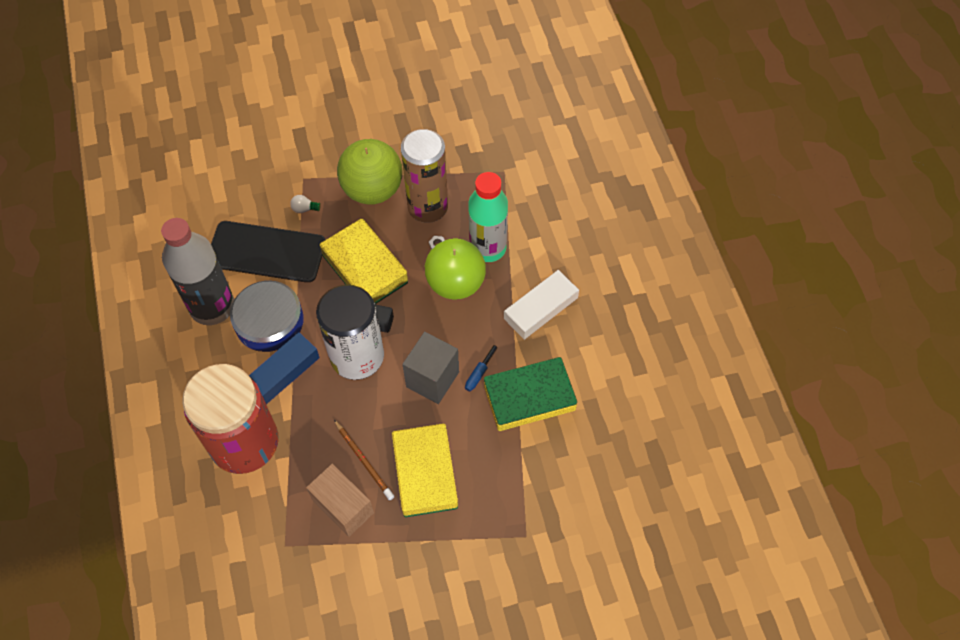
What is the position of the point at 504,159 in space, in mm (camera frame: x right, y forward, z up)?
(33, 1400, 216)

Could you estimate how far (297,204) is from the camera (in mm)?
1340

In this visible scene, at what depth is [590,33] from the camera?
59.19 inches

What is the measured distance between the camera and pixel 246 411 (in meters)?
1.08

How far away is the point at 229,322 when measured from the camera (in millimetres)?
1286

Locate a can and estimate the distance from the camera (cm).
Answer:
[425,175], 125.5 cm

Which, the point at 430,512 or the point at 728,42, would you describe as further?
the point at 728,42

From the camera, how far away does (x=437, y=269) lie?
1249mm

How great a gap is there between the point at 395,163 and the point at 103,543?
3.687ft

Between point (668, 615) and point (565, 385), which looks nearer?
point (668, 615)

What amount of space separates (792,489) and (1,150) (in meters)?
2.04

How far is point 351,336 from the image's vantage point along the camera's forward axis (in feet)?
3.76

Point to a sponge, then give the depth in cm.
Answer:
(364, 261), 129.1 cm

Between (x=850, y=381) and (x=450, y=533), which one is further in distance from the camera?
(x=850, y=381)

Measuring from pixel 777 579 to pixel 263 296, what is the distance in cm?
67.8

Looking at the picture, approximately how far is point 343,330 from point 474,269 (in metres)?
0.19

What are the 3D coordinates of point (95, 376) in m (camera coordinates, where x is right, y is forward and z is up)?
(-0.806, 2.177, -0.118)

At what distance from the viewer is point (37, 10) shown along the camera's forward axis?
265.7cm

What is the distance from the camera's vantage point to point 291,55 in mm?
1486
